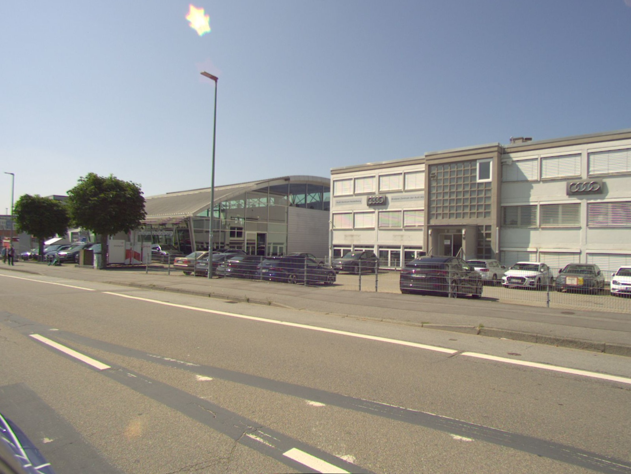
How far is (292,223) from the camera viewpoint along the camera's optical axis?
45.0m

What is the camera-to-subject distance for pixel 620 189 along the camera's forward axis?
2286cm

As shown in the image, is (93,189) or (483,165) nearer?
(93,189)

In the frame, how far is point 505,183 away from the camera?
2699 centimetres

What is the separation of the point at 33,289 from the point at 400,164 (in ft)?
85.0

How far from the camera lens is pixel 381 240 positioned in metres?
33.5

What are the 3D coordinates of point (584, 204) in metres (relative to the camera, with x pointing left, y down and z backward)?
(-16.64, -1.99, -24.05)

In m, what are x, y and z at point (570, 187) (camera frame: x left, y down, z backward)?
(-15.98, -3.05, -24.38)

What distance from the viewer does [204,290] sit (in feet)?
48.8

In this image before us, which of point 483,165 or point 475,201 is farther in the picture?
point 475,201

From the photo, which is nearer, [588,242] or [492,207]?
[588,242]

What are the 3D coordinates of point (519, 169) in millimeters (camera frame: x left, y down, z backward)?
(-13921, -4474, -26506)

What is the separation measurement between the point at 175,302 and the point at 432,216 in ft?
74.6

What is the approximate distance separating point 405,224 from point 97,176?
23.8 m

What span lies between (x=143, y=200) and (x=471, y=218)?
24.1m

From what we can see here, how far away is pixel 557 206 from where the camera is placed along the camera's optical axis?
25222 millimetres

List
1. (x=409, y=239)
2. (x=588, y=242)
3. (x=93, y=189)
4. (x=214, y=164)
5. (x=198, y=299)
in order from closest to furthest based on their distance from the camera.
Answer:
(x=198, y=299) < (x=214, y=164) < (x=588, y=242) < (x=93, y=189) < (x=409, y=239)

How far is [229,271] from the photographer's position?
18.7 meters

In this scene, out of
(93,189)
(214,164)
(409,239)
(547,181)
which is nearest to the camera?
(214,164)

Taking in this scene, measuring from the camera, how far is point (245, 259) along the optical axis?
17.1 m

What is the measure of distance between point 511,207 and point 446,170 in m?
6.57

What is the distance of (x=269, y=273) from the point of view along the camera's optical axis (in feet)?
52.9

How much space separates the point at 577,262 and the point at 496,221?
17.4 ft
